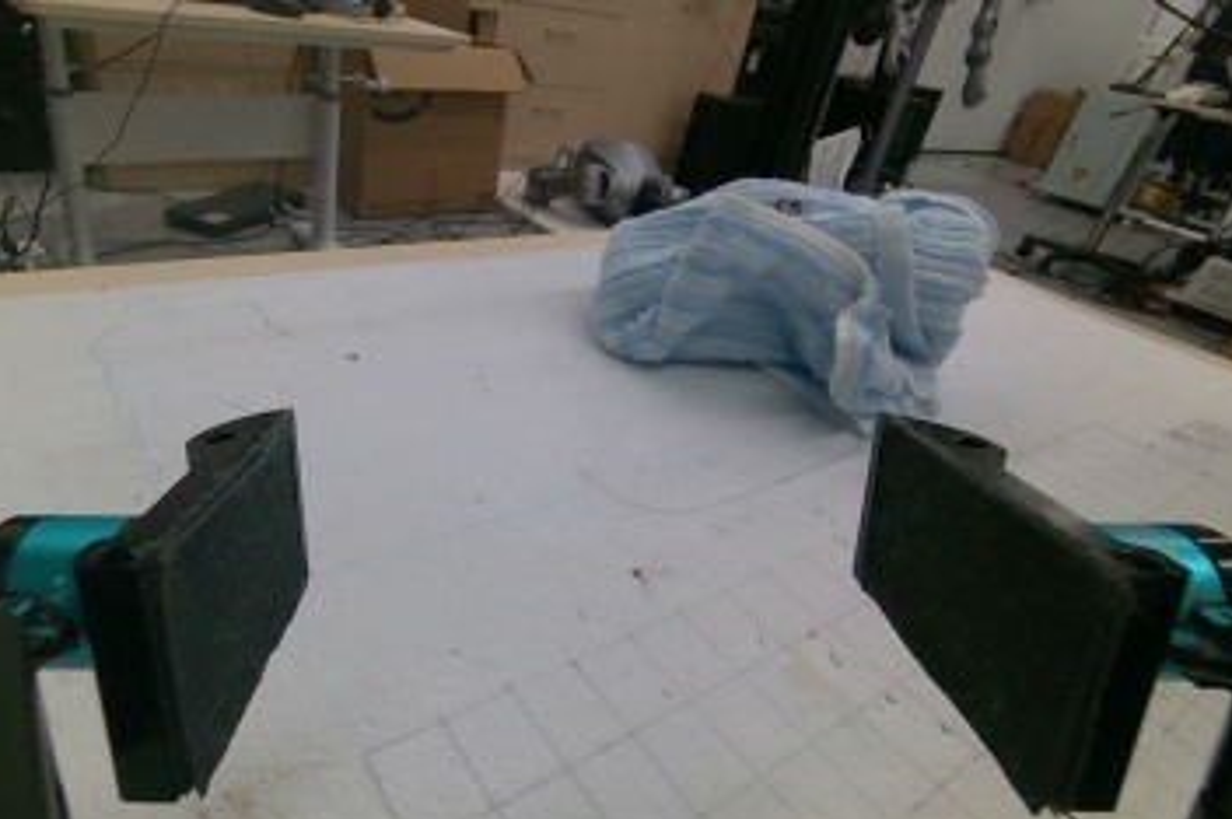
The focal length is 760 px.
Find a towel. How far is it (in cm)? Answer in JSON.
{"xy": [789, 278], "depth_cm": 32.7}
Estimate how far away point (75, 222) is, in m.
1.61
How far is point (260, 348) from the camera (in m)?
0.32
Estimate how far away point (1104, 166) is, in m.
3.60
